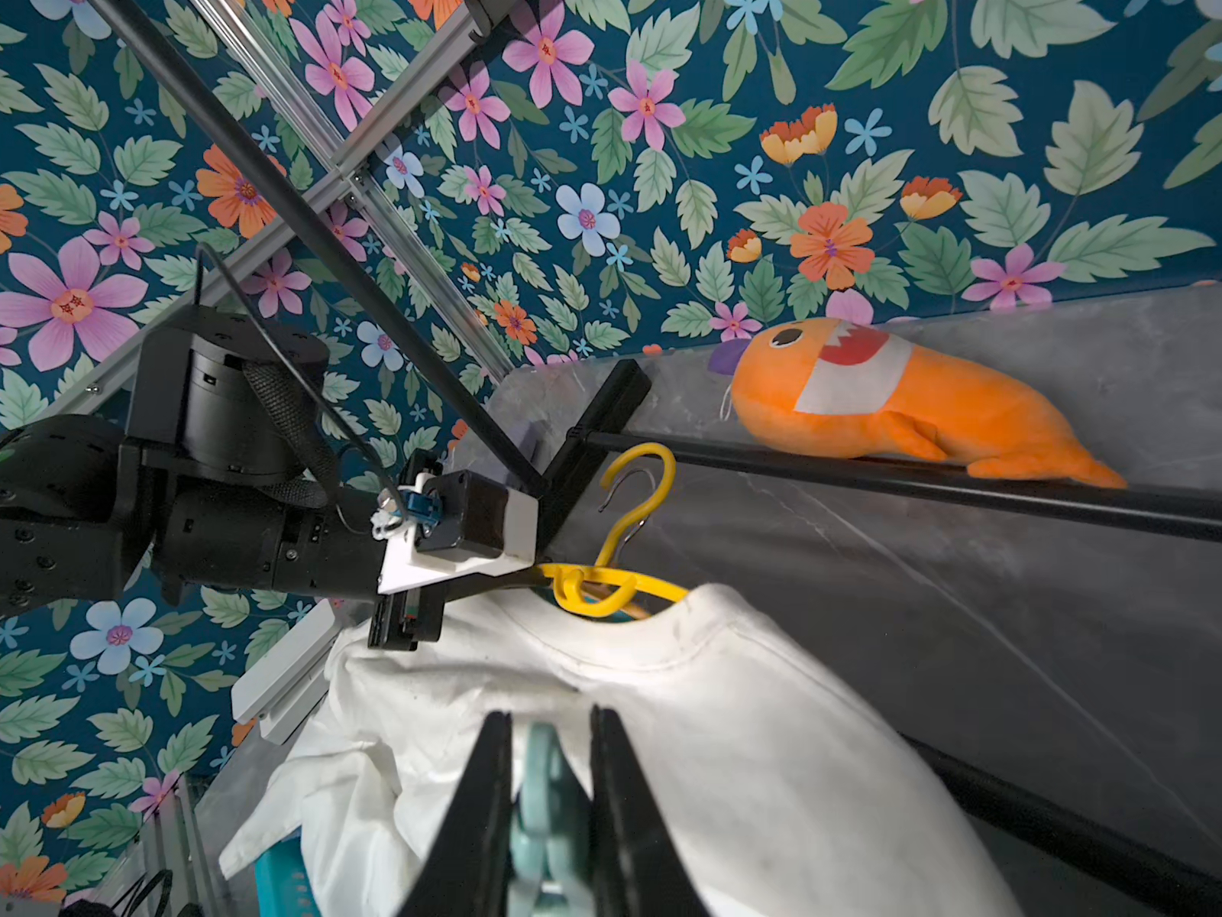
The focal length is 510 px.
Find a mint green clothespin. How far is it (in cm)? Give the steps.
Pixel: (543, 793)
Edges: (511, 819), (590, 819)
Span in pixels = 590 - 511 = 79 px
Actual span ≈ 1.1 cm
Distance from the camera = focal length · actual span / span in pixels = 510 · 1.1 / 79 = 7.1 cm
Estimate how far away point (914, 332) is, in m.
0.451
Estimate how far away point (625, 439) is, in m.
0.570
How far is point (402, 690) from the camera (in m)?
0.306
